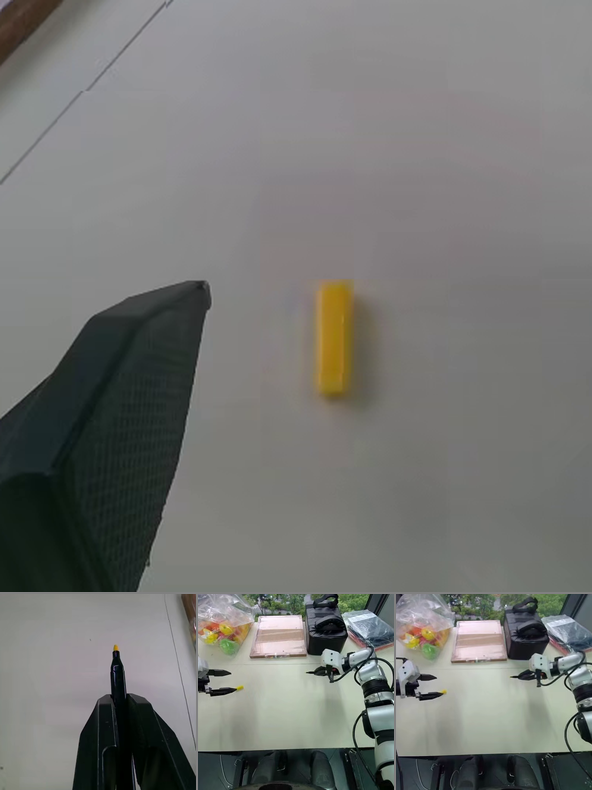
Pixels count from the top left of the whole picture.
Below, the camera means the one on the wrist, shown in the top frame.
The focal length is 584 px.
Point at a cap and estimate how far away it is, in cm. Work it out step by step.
Pixel: (335, 335)
Endpoints: (334, 281), (334, 397)
Size in pixels = 397 − 281 = 116 px
Actual size ≈ 3.5 cm
Distance = focal length × actual size ÷ size in pixels = 584 × 3.5 ÷ 116 = 17.6 cm
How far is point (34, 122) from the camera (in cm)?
24.0
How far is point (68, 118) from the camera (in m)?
0.24
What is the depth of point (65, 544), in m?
0.06
